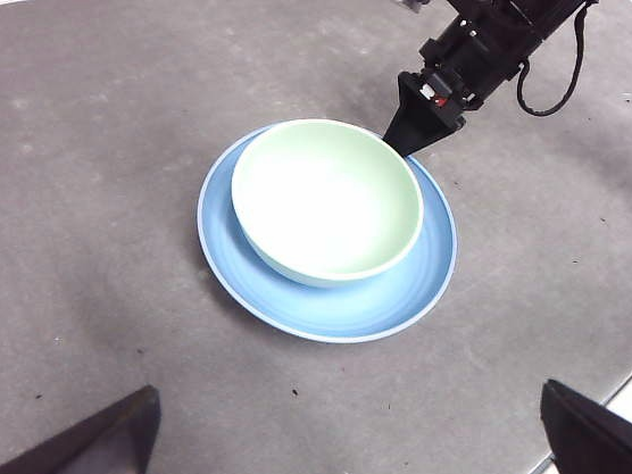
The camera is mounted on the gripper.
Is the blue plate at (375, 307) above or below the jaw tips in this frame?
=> above
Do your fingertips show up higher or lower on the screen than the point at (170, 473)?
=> higher
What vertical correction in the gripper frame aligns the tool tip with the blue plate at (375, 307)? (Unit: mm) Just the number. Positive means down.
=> 107
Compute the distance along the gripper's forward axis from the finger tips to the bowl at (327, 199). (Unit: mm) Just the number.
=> 351
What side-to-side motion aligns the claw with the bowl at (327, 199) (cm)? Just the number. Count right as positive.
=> -2.3
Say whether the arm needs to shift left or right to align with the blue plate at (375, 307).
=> right
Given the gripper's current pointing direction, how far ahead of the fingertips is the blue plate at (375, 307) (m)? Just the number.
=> 0.289
